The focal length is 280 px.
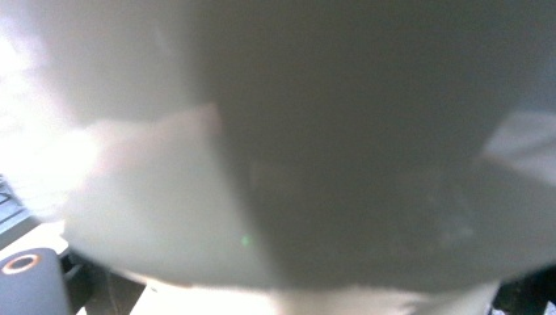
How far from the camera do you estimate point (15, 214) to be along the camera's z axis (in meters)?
0.258

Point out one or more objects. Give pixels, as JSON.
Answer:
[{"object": "tumbler wall", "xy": [295, 150]}]
